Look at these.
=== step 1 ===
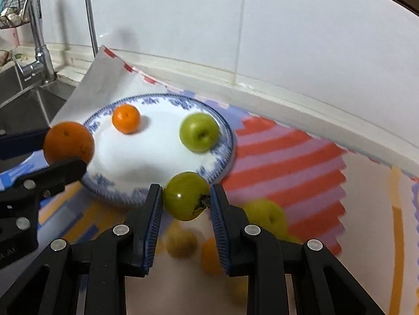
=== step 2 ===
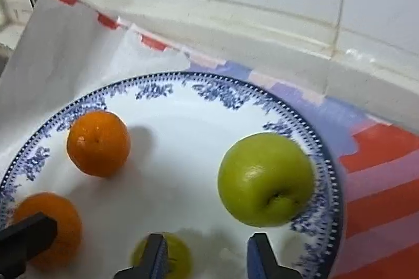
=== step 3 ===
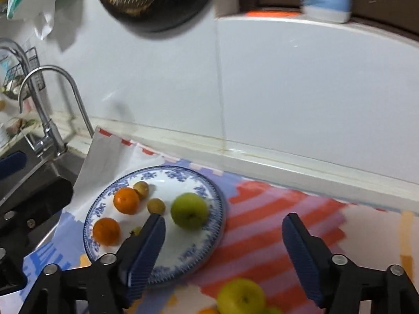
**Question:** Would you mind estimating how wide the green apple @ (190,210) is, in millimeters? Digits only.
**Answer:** 51

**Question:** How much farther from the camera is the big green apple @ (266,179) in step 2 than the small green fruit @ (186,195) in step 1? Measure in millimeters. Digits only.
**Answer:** 32

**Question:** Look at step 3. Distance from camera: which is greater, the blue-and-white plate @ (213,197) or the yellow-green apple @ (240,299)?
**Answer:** blue-and-white plate

